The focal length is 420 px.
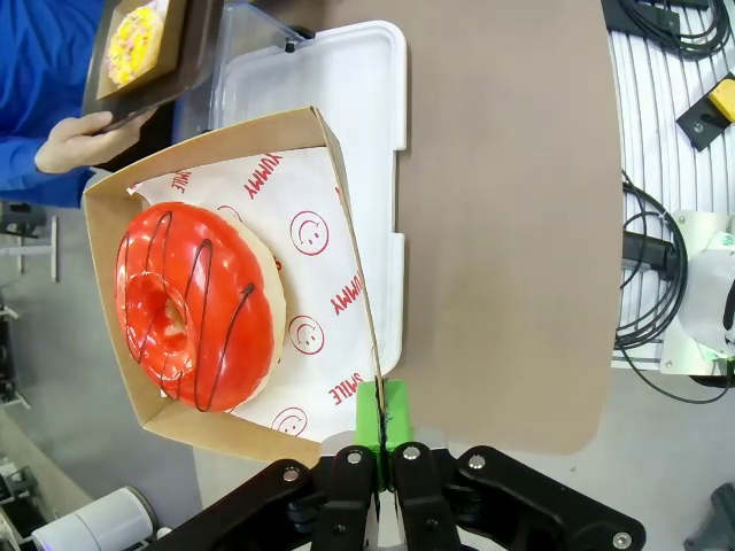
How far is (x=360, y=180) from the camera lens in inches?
20.19

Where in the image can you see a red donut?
(198, 311)

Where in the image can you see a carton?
(346, 207)

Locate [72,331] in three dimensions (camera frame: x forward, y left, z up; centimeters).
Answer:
(247.7, 213.2, -36.5)

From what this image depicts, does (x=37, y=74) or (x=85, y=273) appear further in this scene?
(x=85, y=273)

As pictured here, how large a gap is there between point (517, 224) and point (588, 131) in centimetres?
14.0

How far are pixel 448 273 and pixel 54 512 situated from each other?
552.3cm

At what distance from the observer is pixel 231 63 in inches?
22.12

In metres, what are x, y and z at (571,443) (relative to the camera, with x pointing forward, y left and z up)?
(0.438, -0.249, -0.198)

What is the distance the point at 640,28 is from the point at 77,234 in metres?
3.054

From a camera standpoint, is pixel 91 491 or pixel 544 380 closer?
pixel 544 380

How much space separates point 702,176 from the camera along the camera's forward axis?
1.509ft

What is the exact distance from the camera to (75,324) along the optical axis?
2448mm

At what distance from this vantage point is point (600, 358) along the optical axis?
1.379 feet

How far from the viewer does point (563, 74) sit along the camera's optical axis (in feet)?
1.337

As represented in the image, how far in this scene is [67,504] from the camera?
3.081m

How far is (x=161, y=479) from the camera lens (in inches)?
85.67

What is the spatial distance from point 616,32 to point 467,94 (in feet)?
1.036

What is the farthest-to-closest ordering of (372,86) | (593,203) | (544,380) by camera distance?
1. (372,86)
2. (544,380)
3. (593,203)
